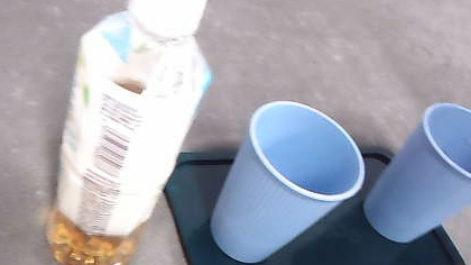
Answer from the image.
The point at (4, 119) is 0 in above the table.
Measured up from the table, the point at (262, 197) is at 3 in.
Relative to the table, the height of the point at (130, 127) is 6 in.
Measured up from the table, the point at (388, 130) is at 0 in.
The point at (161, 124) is 6 in above the table.
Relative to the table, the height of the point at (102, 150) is 5 in.
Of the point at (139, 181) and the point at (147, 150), the point at (147, 150) is higher.
